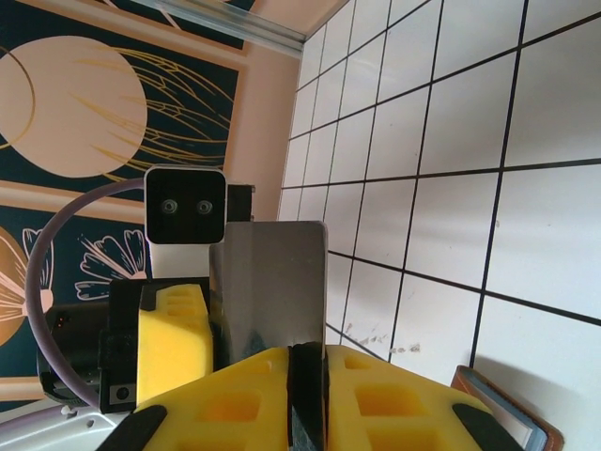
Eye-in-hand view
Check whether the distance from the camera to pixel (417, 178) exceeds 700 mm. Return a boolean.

false

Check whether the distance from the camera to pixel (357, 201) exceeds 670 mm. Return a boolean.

false

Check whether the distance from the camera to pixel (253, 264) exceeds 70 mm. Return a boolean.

true

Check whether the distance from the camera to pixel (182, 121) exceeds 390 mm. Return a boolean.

true

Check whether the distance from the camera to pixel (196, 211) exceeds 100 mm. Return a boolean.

true

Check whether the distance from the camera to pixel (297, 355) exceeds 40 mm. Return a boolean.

true

